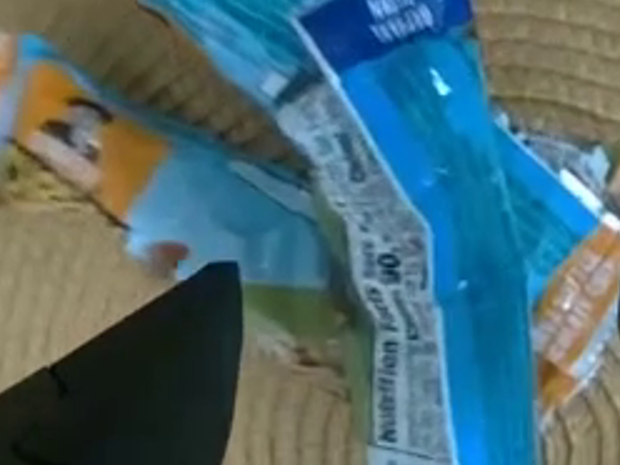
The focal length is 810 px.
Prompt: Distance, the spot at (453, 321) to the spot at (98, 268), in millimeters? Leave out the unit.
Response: 89

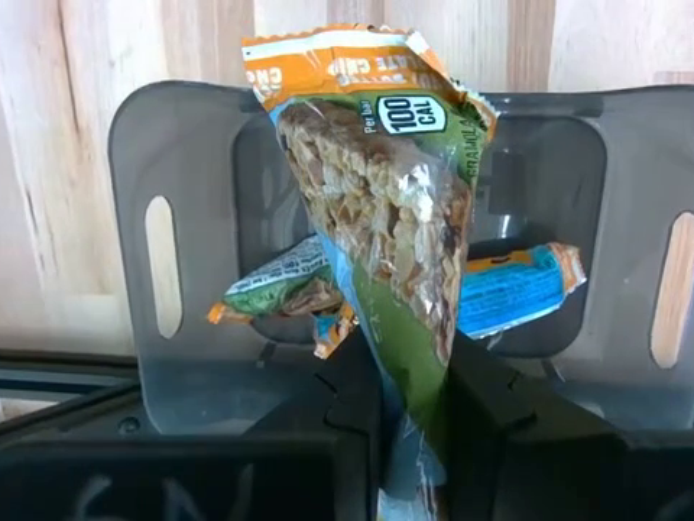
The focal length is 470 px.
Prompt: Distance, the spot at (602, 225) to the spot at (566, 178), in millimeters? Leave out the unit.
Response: 28

